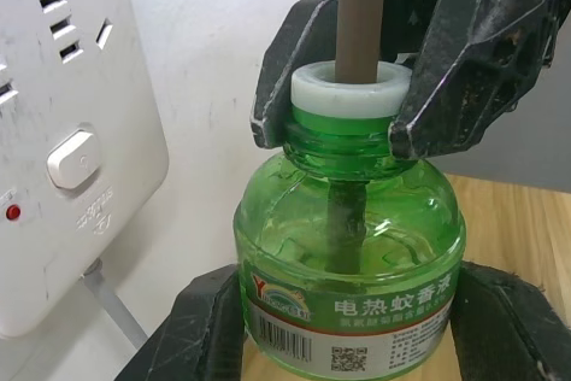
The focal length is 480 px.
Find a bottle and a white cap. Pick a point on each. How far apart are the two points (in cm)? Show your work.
Bottle: at (349, 232), depth ≈ 7.8 cm
White cap: at (315, 93), depth ≈ 7.2 cm
Difference in the image plane ≈ 2.2 cm
Depth difference = 7.8 - 7.2 = 0.6 cm
Distance = √(difference in the image plane² + depth difference²) = √(2.2² + 0.6²) = 2.3 cm
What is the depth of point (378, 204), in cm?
7.9
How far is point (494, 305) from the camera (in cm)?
7.5
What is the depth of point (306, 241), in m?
0.08
